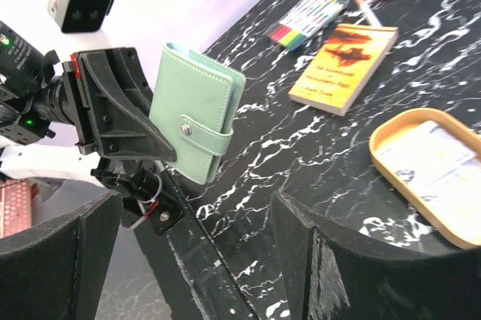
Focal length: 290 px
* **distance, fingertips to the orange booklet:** 0.436 meters
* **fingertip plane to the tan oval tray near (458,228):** 0.071 meters
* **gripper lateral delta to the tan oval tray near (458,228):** Right: 0.301 meters
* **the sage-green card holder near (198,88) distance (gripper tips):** 0.099 meters
